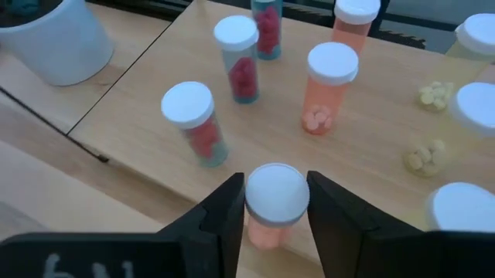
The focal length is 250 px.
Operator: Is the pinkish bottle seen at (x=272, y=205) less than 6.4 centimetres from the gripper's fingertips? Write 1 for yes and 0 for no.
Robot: 1
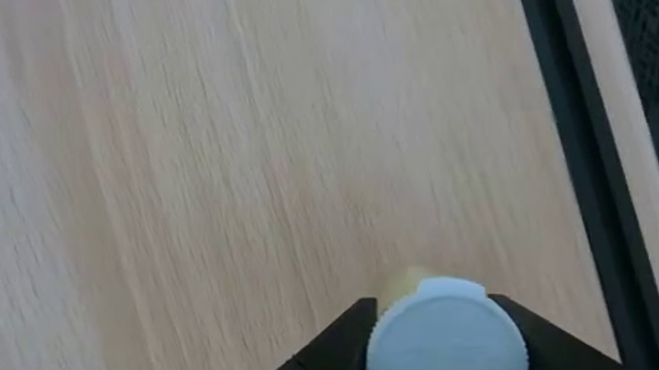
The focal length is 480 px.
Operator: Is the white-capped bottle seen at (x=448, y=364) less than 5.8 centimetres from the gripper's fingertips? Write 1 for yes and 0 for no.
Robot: 1
